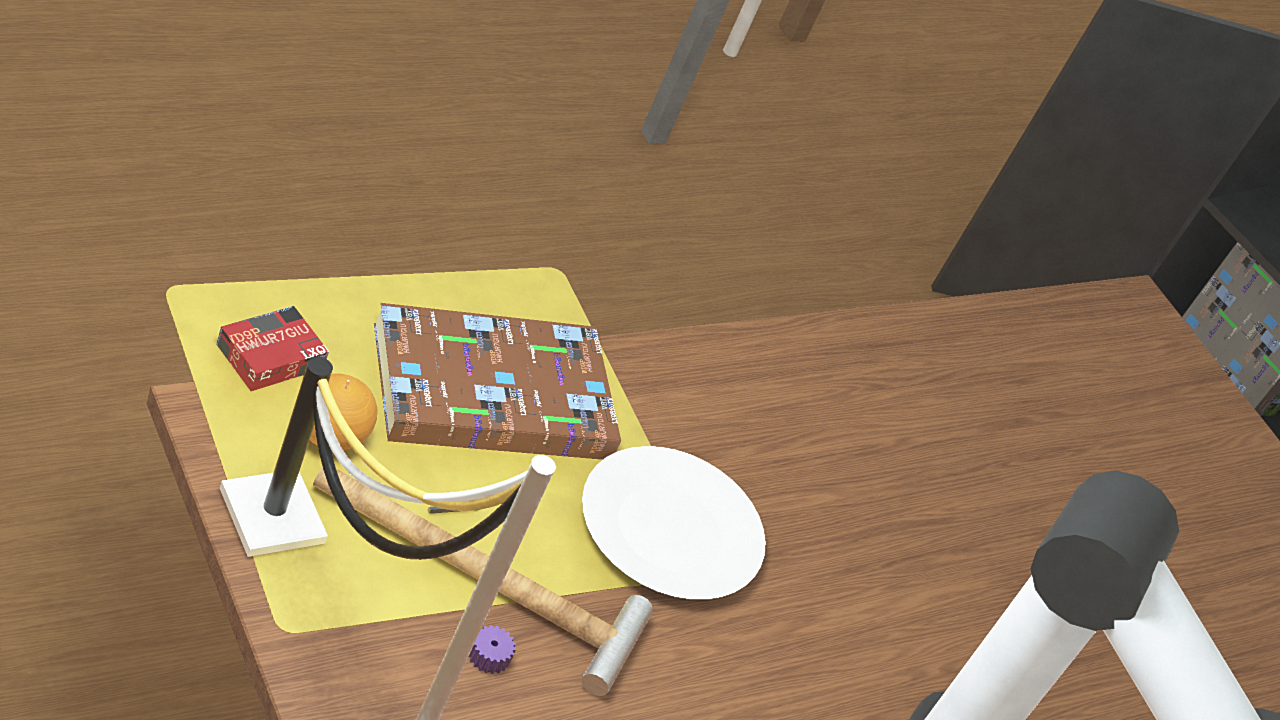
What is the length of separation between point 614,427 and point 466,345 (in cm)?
17.2

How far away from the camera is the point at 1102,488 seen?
58.90 inches

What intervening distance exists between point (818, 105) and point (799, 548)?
182.9 cm

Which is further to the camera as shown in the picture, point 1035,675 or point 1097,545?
point 1035,675

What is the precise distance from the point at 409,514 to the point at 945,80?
7.696 feet

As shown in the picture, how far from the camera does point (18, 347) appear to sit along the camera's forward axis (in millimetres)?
2623

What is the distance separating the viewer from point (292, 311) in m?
1.933

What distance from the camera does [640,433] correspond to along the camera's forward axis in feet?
6.617

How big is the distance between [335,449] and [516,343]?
0.404 meters

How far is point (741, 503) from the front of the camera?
1974 millimetres

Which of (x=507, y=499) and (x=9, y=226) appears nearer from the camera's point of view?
(x=507, y=499)

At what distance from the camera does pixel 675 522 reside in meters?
1.940

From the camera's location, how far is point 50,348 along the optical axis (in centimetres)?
264.1

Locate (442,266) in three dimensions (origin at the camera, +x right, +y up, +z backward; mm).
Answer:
(-306, 145, -3015)

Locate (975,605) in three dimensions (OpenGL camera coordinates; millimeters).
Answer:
(346, -253, -2008)

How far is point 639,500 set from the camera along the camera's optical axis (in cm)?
194.5
